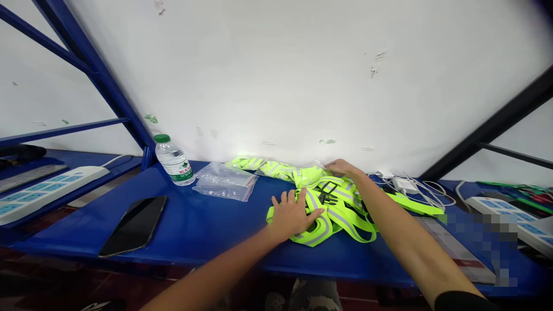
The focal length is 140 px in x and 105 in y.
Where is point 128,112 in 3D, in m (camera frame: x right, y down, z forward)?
(-0.490, -0.194, 0.449)

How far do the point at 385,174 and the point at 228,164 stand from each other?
0.634 metres

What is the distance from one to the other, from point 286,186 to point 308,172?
0.105m

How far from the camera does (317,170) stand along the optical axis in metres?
0.482

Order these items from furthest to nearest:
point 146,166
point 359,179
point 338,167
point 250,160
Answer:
point 146,166
point 250,160
point 338,167
point 359,179

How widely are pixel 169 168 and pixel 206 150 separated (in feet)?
0.674

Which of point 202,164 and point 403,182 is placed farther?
point 202,164

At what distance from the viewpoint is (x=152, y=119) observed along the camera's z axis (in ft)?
1.633

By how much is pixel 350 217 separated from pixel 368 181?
12.9 cm

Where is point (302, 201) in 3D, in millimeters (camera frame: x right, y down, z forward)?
(70, 159, 361)

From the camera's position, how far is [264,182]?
518 mm

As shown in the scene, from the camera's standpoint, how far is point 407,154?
0.588 m

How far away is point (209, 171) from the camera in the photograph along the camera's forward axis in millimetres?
468

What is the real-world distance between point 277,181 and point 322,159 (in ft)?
0.724

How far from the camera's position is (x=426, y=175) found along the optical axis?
0.572m

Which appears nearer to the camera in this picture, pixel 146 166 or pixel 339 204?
pixel 339 204

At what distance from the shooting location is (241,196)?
1.281 ft

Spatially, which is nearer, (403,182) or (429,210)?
(429,210)

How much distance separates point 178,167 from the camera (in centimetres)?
39.7

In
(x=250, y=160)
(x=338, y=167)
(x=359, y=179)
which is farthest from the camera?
(x=250, y=160)

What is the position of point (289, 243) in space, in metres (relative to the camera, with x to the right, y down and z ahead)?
(0.030, 0.262, 0.306)

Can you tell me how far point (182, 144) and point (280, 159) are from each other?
0.419 metres

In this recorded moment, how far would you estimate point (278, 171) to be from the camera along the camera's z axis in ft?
1.631
